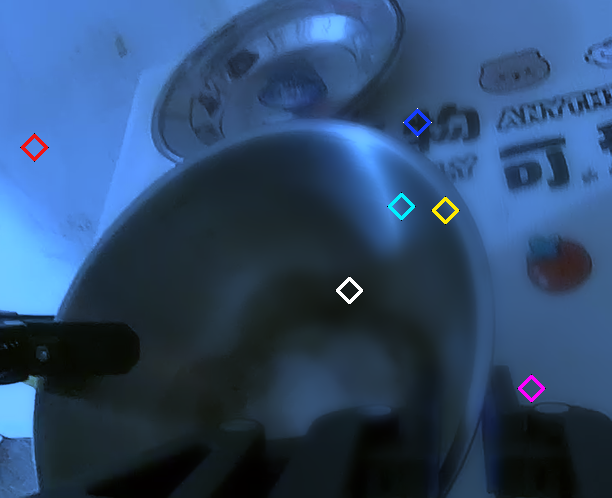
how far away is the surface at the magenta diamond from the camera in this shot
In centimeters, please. 21.5
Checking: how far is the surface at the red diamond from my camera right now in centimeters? 58.7
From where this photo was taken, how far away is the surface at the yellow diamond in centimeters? 15.0
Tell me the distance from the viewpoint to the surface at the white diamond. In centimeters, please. 18.5
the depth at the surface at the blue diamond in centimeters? 32.4
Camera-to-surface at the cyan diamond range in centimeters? 16.6
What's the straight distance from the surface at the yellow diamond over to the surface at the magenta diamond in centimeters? 10.1
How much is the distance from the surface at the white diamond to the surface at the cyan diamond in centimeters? 3.3
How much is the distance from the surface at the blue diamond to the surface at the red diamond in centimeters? 43.0
